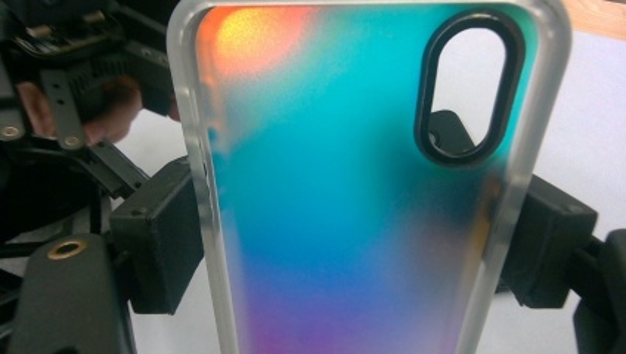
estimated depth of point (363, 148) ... 7.6 centimeters
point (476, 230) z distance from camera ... 8.2 centimeters
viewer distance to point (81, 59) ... 17.0 centimeters
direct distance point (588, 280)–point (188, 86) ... 9.7 centimeters
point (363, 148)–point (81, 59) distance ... 17.3 centimeters
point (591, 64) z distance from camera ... 29.3 centimeters
